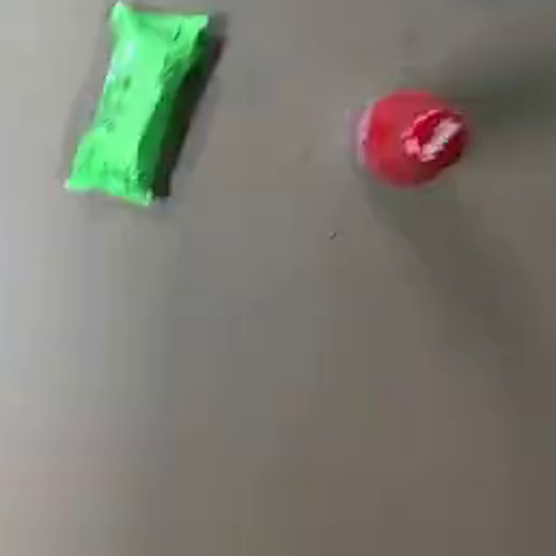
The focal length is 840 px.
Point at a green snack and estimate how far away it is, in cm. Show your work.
Pixel: (158, 46)
Edge pixels: (115, 195), (163, 14)
Span in pixels = √((163 - 115)² + (195 - 14)²) = 187 px
Actual span ≈ 11.8 cm
Distance from the camera = focal length × actual span / span in pixels = 840 × 11.8 / 187 = 53.0 cm
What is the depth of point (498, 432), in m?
0.592
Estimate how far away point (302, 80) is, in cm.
54.6
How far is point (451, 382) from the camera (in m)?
0.585
